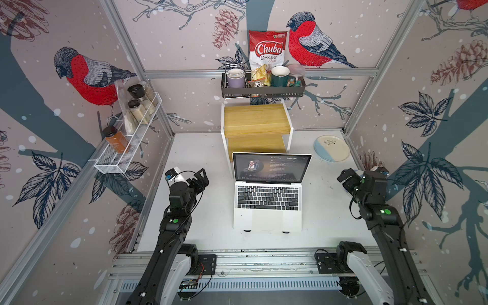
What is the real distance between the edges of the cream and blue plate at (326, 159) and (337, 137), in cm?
19.3
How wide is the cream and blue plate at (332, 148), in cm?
21.4
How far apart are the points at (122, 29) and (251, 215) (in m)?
0.975
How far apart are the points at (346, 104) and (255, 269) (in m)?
1.047
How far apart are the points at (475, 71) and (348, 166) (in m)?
0.627
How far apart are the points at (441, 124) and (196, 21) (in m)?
1.041
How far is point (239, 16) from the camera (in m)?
0.795
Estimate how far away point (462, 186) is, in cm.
59.9
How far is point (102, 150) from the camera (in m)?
0.672
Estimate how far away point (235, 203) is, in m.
0.838
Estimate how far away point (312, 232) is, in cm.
83.7
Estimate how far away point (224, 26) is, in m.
0.822
